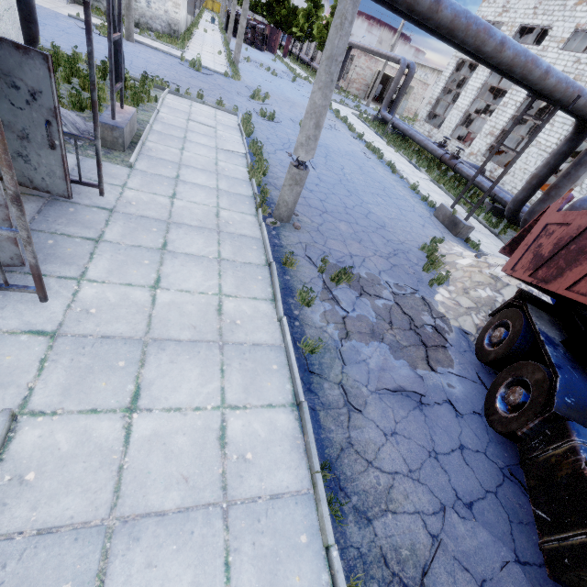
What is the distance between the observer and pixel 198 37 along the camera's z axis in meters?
30.2

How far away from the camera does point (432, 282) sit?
25.4 feet

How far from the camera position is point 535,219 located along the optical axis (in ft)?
21.7

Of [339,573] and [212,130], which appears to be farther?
[212,130]

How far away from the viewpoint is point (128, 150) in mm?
7613

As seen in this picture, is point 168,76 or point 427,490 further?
point 168,76

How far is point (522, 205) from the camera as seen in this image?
12.7 meters

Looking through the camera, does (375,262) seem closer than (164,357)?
No

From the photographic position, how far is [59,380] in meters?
3.26

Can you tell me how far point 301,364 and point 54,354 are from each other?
3152 millimetres

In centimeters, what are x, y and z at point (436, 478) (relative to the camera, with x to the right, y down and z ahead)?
(193, 250, 396)

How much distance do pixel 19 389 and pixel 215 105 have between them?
13844mm

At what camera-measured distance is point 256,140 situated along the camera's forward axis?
39.1 feet

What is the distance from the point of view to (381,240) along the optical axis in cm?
901

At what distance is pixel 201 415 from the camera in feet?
11.5

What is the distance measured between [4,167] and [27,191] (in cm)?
335

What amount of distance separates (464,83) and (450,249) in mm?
27353

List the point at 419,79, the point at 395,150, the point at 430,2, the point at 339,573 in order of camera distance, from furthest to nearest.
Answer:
1. the point at 419,79
2. the point at 395,150
3. the point at 430,2
4. the point at 339,573

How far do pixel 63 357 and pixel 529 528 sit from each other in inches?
249

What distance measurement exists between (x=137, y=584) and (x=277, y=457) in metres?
1.59

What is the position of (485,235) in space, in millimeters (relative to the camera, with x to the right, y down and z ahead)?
(8849, -2682, 13516)

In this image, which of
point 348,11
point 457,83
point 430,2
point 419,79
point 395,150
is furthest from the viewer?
point 419,79

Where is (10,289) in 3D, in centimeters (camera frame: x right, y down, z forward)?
(-349, -5, 362)
